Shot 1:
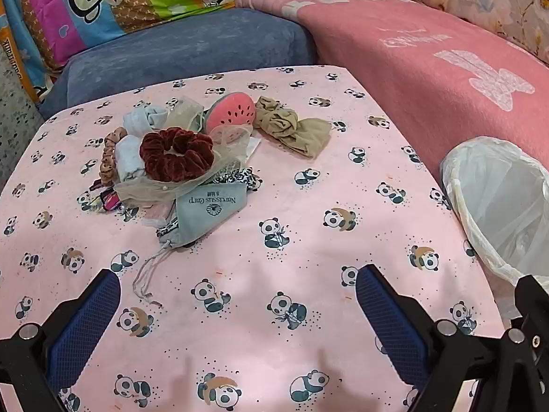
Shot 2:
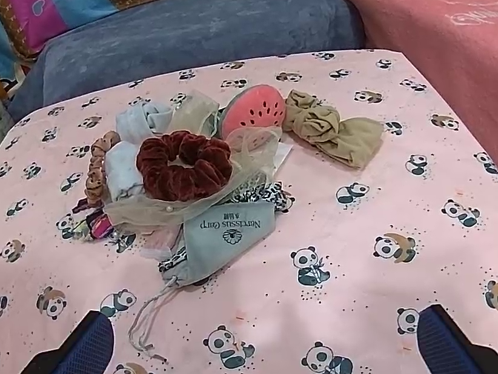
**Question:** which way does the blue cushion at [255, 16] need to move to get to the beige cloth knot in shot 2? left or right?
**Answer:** right

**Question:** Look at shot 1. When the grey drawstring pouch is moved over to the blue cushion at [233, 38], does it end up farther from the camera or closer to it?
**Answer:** farther

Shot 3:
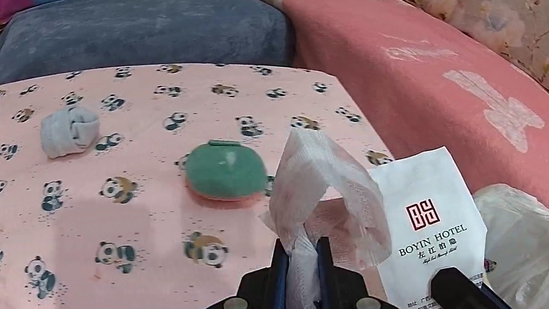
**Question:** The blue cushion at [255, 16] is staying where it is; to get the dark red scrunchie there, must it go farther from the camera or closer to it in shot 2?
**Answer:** farther

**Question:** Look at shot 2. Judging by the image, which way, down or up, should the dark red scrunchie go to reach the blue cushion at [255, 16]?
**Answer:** up

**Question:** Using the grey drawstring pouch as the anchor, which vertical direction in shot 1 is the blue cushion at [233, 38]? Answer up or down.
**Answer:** up

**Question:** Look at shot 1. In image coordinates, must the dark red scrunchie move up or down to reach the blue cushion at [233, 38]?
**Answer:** up

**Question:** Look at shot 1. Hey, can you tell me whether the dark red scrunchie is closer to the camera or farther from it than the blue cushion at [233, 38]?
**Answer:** closer

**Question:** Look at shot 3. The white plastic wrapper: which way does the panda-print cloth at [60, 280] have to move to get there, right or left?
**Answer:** right

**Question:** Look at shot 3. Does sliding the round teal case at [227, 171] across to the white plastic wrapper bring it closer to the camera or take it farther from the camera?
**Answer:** closer

